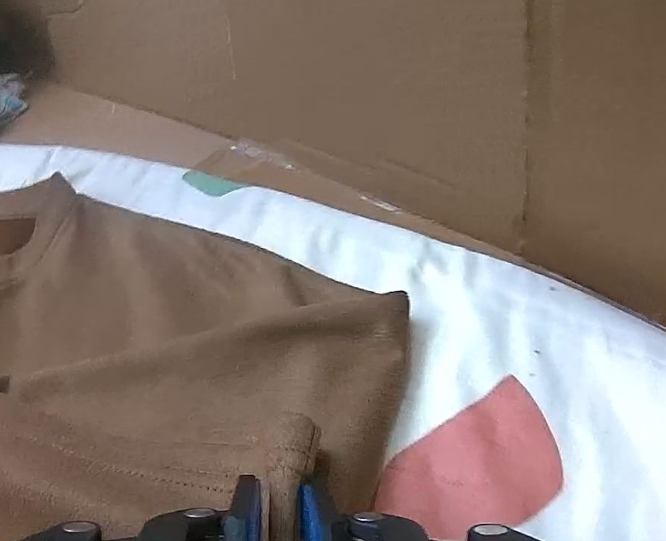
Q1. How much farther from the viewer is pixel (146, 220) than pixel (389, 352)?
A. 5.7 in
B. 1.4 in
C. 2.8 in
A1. C.

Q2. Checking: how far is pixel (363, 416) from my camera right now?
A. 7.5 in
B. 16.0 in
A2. A.

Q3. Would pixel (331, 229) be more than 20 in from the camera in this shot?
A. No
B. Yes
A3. A.

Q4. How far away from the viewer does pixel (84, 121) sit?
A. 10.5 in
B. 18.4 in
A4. B.

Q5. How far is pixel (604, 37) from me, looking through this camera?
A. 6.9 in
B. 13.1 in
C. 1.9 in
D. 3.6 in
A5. A.

